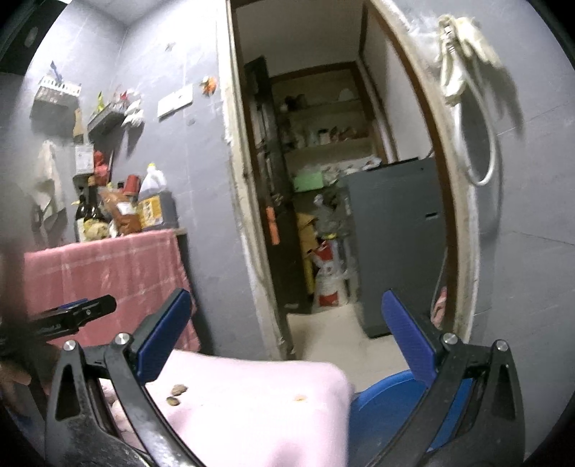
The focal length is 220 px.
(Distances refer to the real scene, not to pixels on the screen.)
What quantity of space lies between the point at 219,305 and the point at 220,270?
133mm

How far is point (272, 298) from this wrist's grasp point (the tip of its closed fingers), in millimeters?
626

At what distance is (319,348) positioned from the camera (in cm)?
104.7

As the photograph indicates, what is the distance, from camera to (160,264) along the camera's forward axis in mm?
557

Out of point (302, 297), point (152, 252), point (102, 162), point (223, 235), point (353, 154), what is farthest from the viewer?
point (353, 154)

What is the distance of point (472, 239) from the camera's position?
51.9 cm

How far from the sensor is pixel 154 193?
2.143 ft

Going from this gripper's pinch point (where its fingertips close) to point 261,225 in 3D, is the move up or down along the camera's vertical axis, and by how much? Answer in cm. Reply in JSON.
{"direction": "up", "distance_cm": 4.8}

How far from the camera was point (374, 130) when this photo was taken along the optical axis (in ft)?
5.41

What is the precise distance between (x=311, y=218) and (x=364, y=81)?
1380 millimetres

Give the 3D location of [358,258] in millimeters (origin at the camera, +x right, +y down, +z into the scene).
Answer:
(346, 138, 980)

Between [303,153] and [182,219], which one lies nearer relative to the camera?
[182,219]

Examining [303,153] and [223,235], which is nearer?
[223,235]

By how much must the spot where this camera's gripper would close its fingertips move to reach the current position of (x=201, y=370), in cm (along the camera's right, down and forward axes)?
(-13.8, 19.9, 16.4)

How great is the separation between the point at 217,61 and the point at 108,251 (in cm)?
76.3

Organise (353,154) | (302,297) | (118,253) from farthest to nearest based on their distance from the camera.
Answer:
(353,154) → (302,297) → (118,253)

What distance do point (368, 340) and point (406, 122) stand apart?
1.33 meters

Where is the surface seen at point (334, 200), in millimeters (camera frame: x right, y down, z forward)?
(362, -199, 1531)

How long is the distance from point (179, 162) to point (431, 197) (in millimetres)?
1101

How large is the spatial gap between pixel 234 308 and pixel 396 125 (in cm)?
157.7

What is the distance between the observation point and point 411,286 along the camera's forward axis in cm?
92.5

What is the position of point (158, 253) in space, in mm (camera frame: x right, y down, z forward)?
(-361, 71, 562)

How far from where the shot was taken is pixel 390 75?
1.11m

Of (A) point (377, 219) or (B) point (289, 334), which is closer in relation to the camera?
(B) point (289, 334)

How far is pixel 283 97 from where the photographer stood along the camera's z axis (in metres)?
1.87

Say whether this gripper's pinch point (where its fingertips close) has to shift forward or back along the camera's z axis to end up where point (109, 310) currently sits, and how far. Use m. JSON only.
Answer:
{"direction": "forward", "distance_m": 0.028}

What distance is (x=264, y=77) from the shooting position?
4.661 feet
